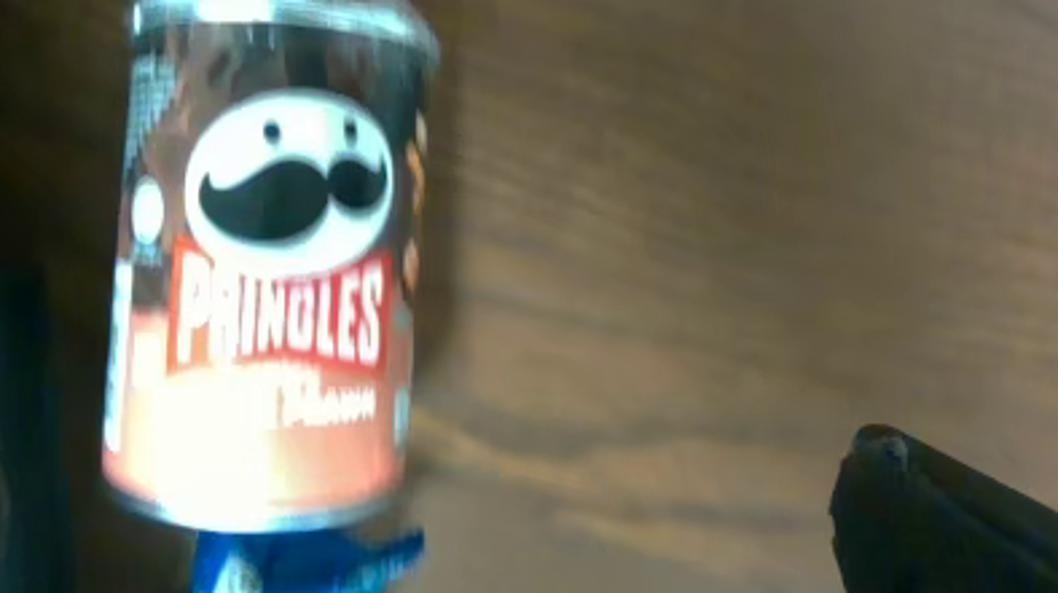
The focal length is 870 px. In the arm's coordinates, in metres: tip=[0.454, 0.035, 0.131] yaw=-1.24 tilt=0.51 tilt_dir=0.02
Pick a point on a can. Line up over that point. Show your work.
Can: pixel (269, 248)
Where the gripper would land: (340, 379)
Error right in the image ≈ -0.014 m
Error up in the image ≈ 0.025 m
Image right, in the arm's axes = (cos(yaw), sin(yaw)) = (cos(-1.24), sin(-1.24)) = (0.325, -0.946)
Image up, in the arm's axes = (-sin(yaw), cos(yaw)) = (0.946, 0.325)
Move = error right × image right + error up × image up = -0.014 × (0.325, -0.946) + 0.025 × (0.946, 0.325) = (0.019, 0.021) m
New position = tip + move = (0.454, 0.035) + (0.019, 0.021) = (0.473, 0.056) m
Length of the move = √(0.019² + 0.021²) = 0.028 m
Lined up before the move (within 0.02 m)? 0.028 ≥ 0.02, so no
